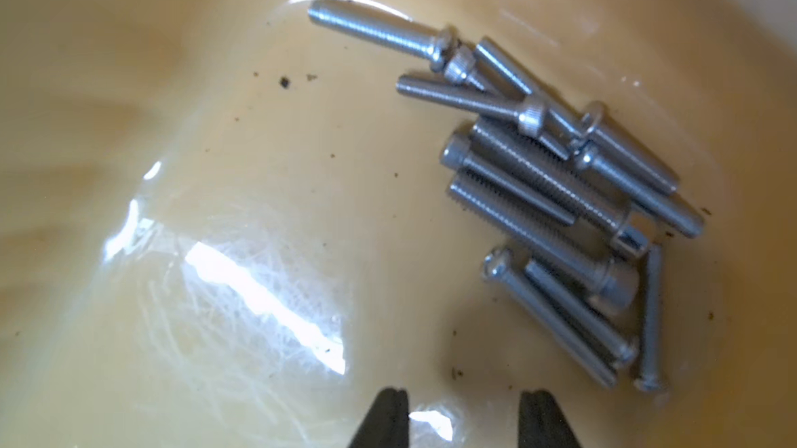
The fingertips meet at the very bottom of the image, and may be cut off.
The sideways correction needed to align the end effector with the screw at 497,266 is 13 mm to the right.
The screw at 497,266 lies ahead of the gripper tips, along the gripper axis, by 29 mm.
